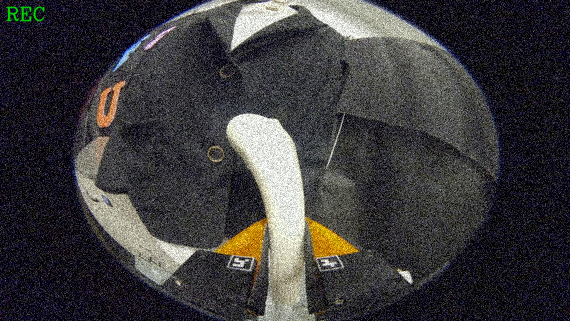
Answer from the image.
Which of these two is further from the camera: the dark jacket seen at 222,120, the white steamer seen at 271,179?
dark jacket
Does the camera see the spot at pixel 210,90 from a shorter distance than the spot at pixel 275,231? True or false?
false
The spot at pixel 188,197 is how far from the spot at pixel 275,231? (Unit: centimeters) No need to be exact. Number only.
14
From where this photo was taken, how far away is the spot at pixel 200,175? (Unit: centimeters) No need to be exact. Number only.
16
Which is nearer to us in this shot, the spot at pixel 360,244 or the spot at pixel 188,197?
spot at pixel 188,197
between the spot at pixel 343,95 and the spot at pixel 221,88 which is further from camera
spot at pixel 343,95
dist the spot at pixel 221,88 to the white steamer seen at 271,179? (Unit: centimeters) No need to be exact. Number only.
14
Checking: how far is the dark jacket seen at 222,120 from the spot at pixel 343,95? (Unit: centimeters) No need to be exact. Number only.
75
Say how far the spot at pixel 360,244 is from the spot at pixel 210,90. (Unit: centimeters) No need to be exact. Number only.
97
